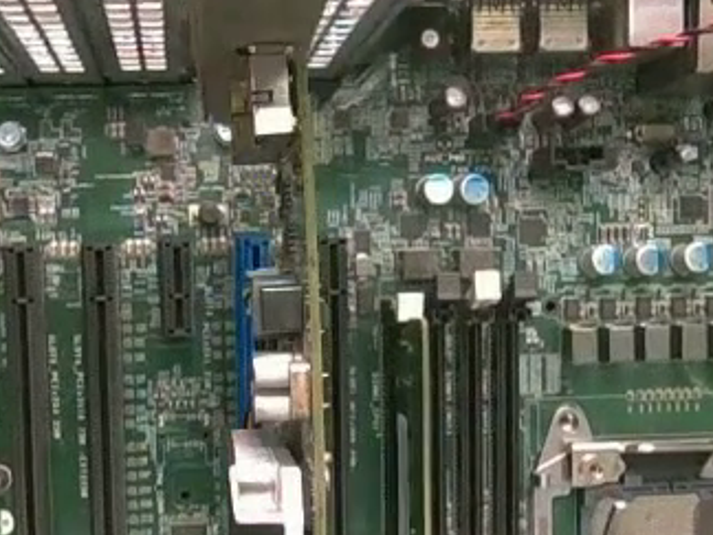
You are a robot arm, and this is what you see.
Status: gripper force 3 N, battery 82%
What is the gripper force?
The gripper force is 3 N.

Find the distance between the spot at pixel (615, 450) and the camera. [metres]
about 0.250 m

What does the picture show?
It shows the inside of a computer, with a circuit board, expansion slots, memory slots and an upright card plugged into a blue slot.

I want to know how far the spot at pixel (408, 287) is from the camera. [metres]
about 0.244 m

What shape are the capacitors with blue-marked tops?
They are round, like short cylinders.

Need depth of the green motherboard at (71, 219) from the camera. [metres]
about 0.226 m

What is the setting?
Inside a computer case

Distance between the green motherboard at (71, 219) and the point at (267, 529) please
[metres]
about 0.128 m

